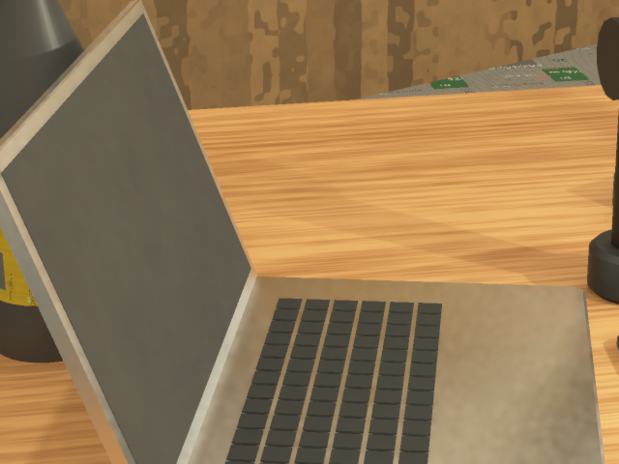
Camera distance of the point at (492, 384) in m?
It's roughly 0.983 m from the lens.
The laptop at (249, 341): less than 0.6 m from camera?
No
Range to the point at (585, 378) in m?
I'd say 0.989 m.
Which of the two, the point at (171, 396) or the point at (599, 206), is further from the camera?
The point at (599, 206), by depth.
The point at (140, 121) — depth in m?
I'd estimate 1.003 m.
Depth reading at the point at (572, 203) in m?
About 1.313 m from the camera.
